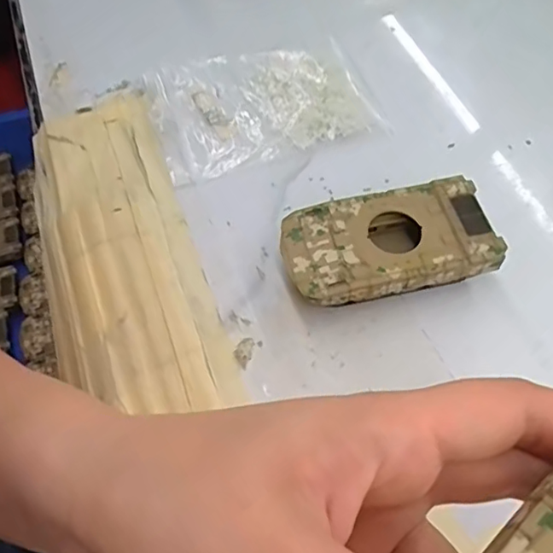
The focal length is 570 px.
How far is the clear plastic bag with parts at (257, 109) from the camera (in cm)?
33.3
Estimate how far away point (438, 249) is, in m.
0.259
